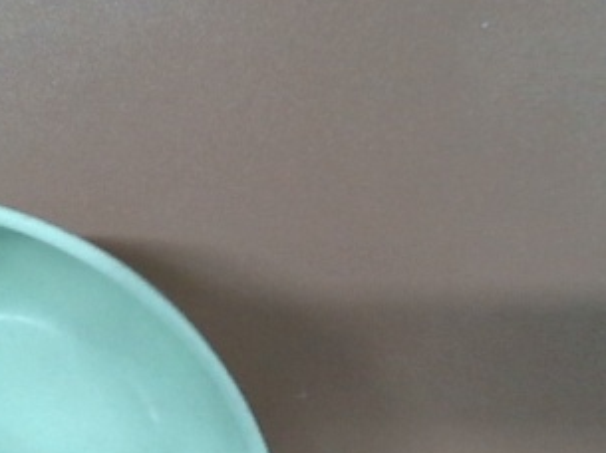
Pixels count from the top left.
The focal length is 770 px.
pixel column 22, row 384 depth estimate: 6.9 inches.
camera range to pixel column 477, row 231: 7.3 inches.
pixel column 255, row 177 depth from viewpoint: 7.1 inches.
